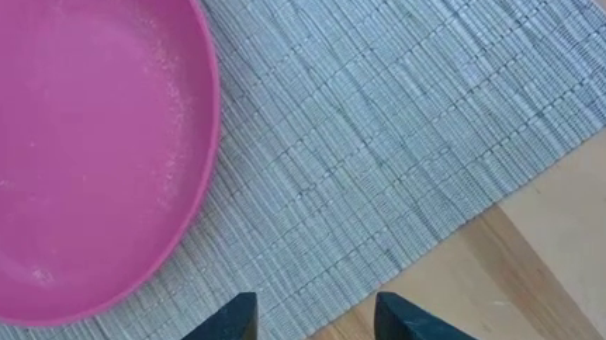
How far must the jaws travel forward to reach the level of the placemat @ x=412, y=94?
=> 10.7 centimeters
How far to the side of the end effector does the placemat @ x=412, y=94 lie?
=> Right 4.4 centimeters
